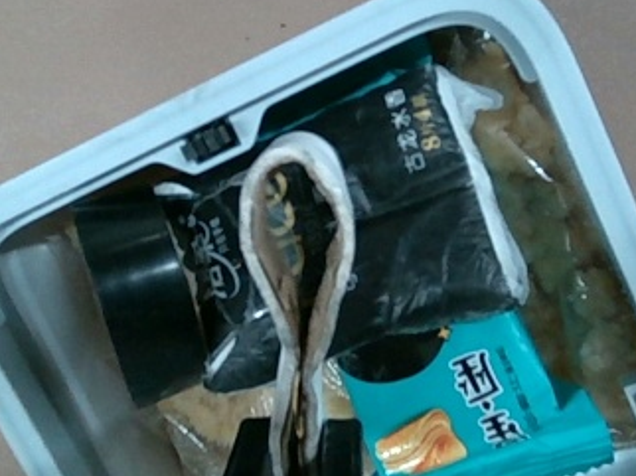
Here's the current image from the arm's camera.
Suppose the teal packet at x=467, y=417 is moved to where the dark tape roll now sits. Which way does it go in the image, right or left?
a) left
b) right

a

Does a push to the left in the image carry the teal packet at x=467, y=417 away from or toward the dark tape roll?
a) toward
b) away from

a

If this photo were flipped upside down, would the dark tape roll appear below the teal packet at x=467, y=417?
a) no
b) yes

b

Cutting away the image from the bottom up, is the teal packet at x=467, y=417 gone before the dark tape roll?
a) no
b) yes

b

